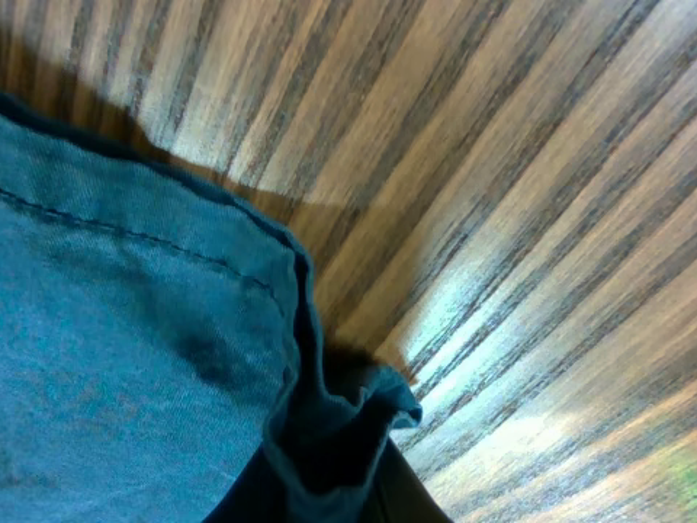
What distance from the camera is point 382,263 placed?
75 millimetres

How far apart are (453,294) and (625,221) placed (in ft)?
0.089

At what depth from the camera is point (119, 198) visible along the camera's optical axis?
68 mm

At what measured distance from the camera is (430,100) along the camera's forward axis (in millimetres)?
61

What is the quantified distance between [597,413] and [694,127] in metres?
0.056

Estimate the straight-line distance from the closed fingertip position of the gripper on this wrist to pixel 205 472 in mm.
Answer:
34

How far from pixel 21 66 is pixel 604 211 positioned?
0.271 ft

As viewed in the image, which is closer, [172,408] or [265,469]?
[265,469]

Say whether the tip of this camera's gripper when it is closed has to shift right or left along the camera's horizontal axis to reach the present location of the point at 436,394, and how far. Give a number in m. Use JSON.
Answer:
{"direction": "right", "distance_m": 0.020}

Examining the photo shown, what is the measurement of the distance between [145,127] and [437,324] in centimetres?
5.5

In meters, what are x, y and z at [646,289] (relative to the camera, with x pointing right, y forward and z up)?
(0.047, 0.076, -0.005)

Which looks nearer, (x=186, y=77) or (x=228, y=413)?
(x=186, y=77)

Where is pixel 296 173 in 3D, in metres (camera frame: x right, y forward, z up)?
(-0.007, 0.067, 0.013)

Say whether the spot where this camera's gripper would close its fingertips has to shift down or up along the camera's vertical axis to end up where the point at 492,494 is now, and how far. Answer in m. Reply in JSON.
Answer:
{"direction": "down", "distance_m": 0.019}

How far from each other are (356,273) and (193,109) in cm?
3.4

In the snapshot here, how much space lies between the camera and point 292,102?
0.203ft

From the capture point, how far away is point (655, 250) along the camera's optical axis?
2.83 inches

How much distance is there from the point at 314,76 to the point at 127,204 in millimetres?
33

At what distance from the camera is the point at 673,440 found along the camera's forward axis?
0.095 m

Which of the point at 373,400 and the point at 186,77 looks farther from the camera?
the point at 373,400

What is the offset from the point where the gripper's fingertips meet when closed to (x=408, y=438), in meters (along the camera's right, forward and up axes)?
(0.015, 0.003, -0.002)

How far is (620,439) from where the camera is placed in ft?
0.314

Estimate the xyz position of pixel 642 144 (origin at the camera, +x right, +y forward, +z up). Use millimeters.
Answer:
(39, 63, 16)

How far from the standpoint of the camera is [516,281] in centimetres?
7.6

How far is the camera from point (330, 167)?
0.066 m
